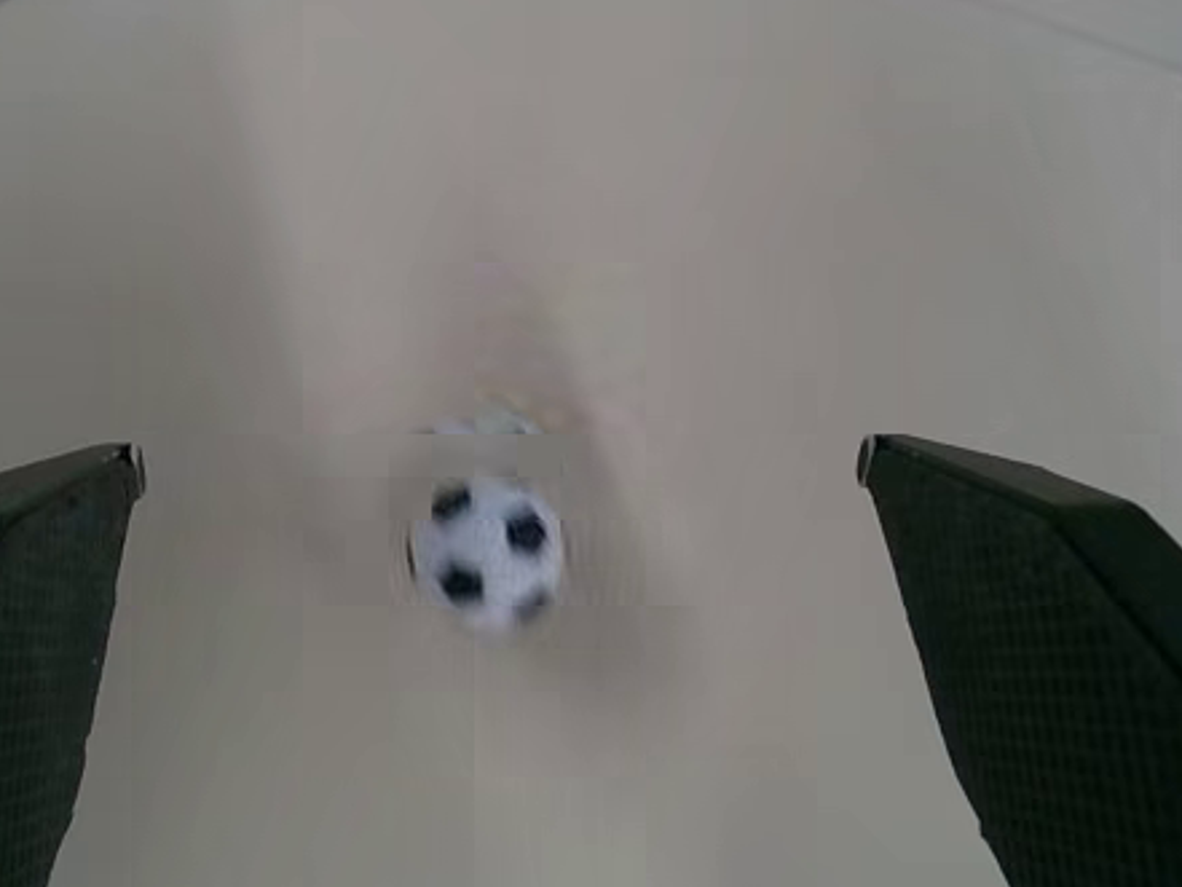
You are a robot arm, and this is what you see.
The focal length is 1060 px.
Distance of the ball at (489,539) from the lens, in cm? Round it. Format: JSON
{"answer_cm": 17}
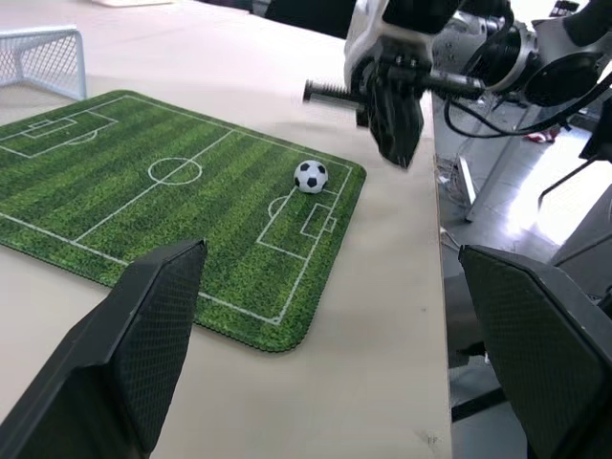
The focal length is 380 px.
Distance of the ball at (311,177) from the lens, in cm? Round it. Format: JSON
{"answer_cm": 25}
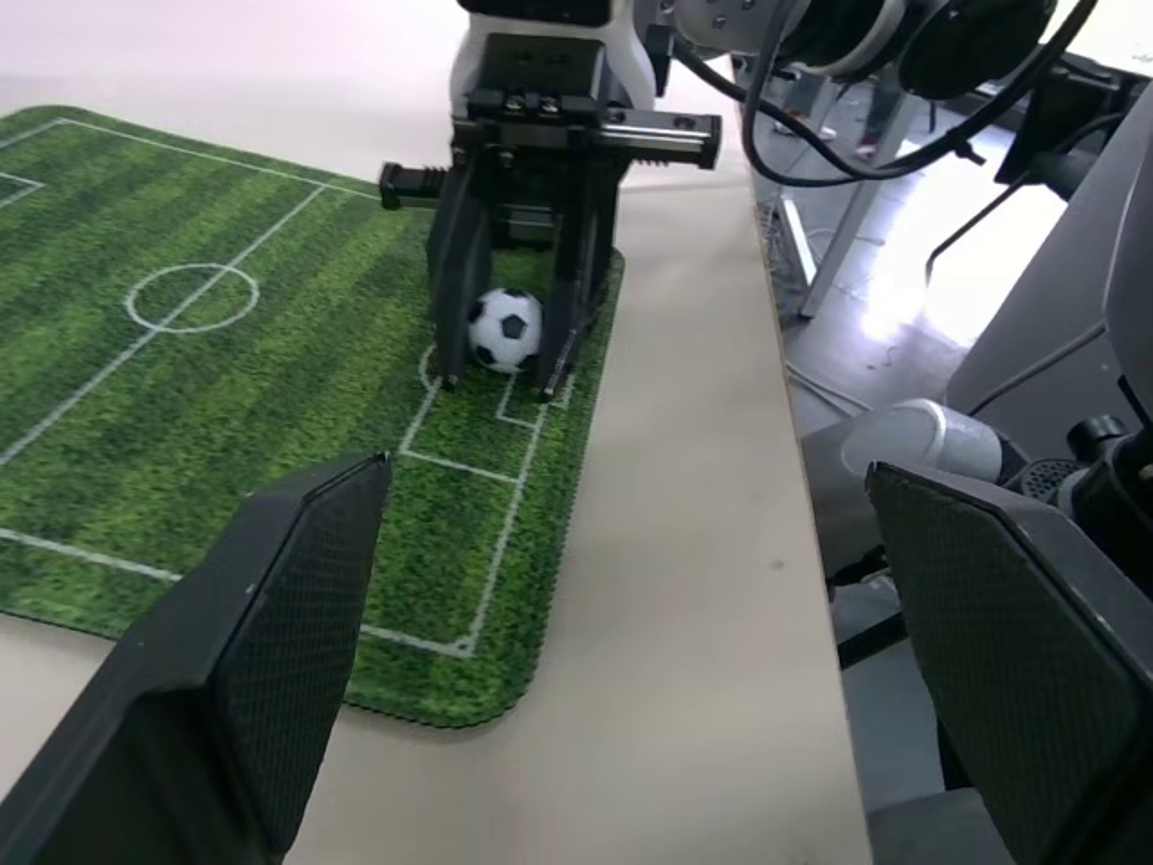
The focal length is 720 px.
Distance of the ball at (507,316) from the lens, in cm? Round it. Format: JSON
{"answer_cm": 19}
